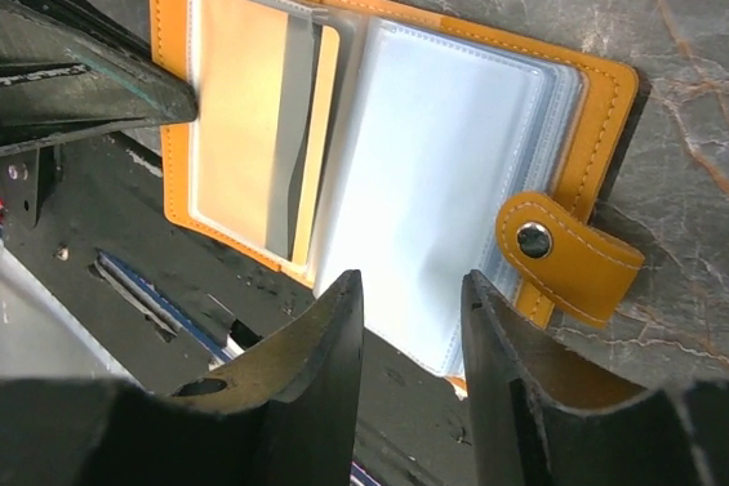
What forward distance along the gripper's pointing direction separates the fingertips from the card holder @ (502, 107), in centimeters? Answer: 3.1 centimeters
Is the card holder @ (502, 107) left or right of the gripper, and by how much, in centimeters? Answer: right 2.3 centimeters
